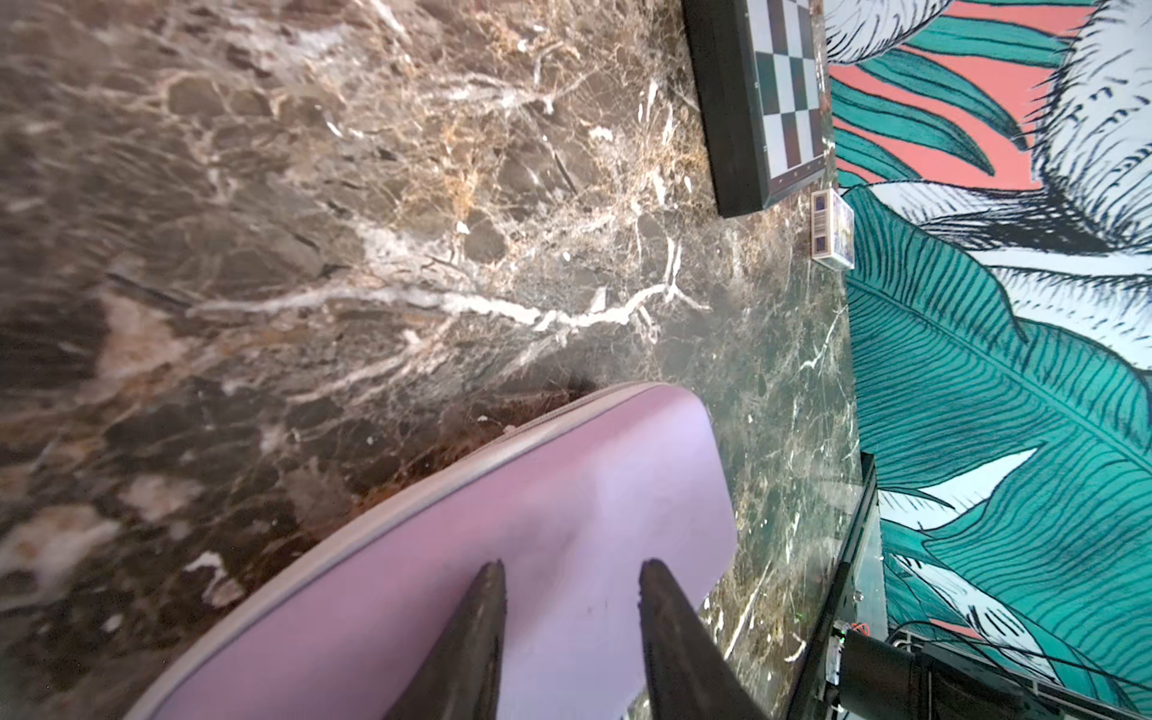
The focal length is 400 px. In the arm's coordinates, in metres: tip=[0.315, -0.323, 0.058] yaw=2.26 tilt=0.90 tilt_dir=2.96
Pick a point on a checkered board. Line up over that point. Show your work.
Checkered board: pixel (798, 116)
Going straight down, the gripper lands at: (538, 564)
Error right in the image ≈ 0.238 m
Error up in the image ≈ 0.213 m
Image right, in the arm's axes = (cos(yaw), sin(yaw)) = (cos(2.26), sin(2.26)) = (-0.636, 0.772)
Image up, in the arm's axes = (-sin(yaw), cos(yaw)) = (-0.772, -0.636)
Move = error right * image right + error up * image up = 0.238 * (-0.636, 0.772) + 0.213 * (-0.772, -0.636) = (-0.316, 0.048) m
Goal = tip + move = (0.315, -0.323) + (-0.316, 0.048) = (-0.001, -0.275) m
Length of the move = sqrt((-0.316)^2 + 0.048^2) = 0.320 m
Lined up to begin with (within 0.02 m)? 0.320 >= 0.02, so no
